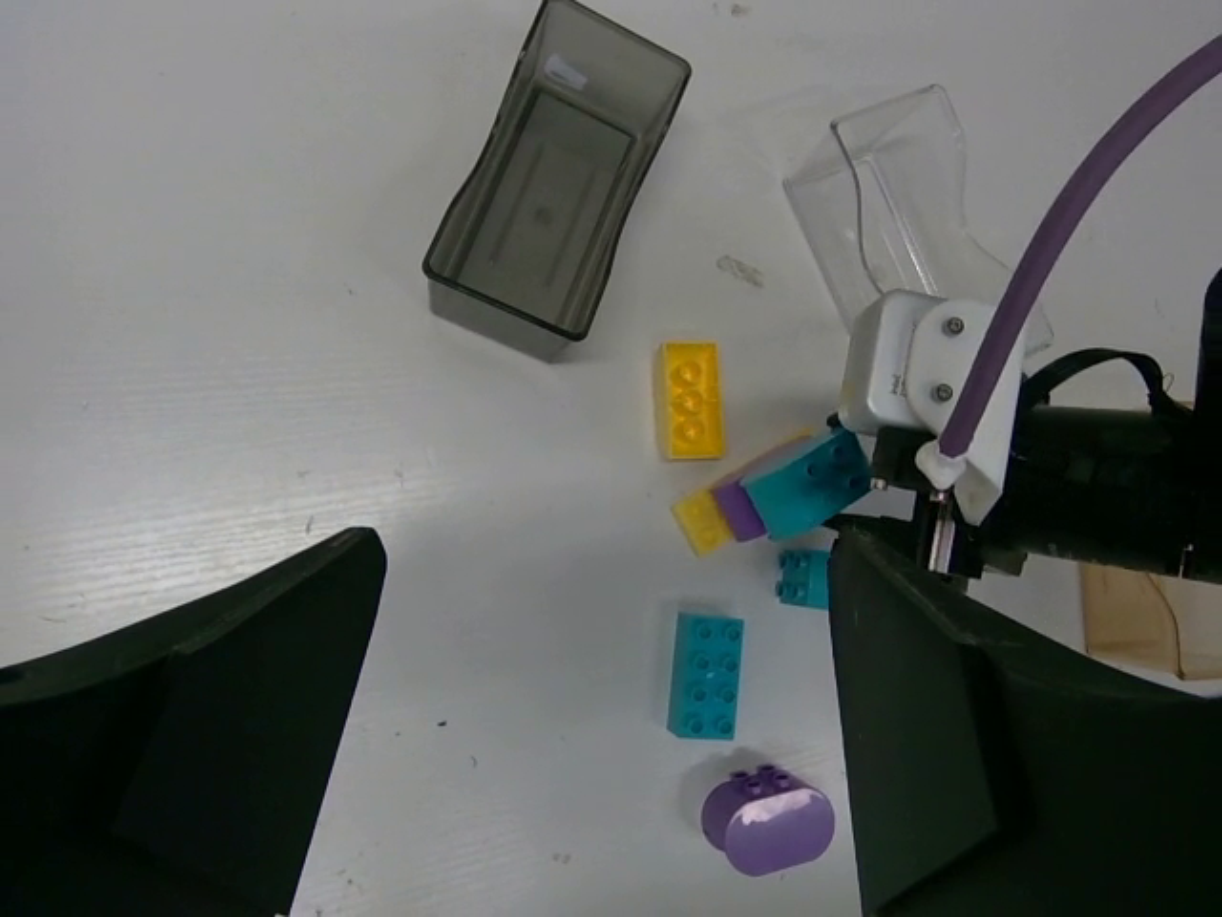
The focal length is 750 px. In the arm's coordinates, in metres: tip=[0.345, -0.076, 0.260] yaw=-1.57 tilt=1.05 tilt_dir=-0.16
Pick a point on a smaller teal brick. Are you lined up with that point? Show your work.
Smaller teal brick: pixel (707, 663)
Where the gripper would land, going straight down: (473, 566)
Gap right in the picture ≈ 0.121 m
Gap up in the picture ≈ -0.049 m
Picture right, in the arm's axes = (cos(yaw), sin(yaw)) = (cos(-1.57), sin(-1.57)) = (0.001, -1.000)
Picture up, in the arm's axes = (-sin(yaw), cos(yaw)) = (1.000, 0.001)
Move = gap right × picture right + gap up × picture up = 0.121 × (0.001, -1.000) + (-0.049) × (1.000, 0.001) = (-0.049, -0.121) m
Target = tip + move = (0.345, -0.076) + (-0.049, -0.121) = (0.296, -0.197) m
Distance to move = √((-0.049)² + (-0.121)²) = 0.131 m
Lined up (within 0.02 m)? 0.131 ≥ 0.02, so no
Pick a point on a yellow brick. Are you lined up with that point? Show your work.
Yellow brick: pixel (684, 386)
Where the gripper would land, going straight down: (473, 566)
Gap right in the picture ≈ 0.107 m
Gap up in the picture ≈ 0.097 m
Picture right, in the arm's axes = (cos(yaw), sin(yaw)) = (cos(-1.57), sin(-1.57)) = (0.001, -1.000)
Picture up, in the arm's axes = (-sin(yaw), cos(yaw)) = (1.000, 0.001)
Move = gap right × picture right + gap up × picture up = 0.107 × (0.001, -1.000) + 0.097 × (1.000, 0.001) = (0.097, -0.107) m
Target = tip + move = (0.345, -0.076) + (0.097, -0.107) = (0.442, -0.183) m
Distance to move = √(0.097² + (-0.107)²) = 0.144 m
Lined up (within 0.02 m)? 0.144 ≥ 0.02, so no
